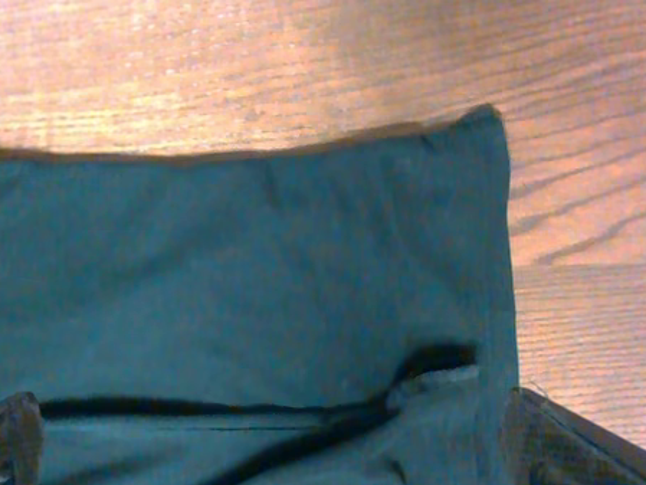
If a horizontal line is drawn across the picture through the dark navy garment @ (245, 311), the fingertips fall below it.
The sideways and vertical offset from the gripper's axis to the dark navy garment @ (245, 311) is 1.6 centimetres left and 8.8 centimetres down.
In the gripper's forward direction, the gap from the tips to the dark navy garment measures 19.1 centimetres.
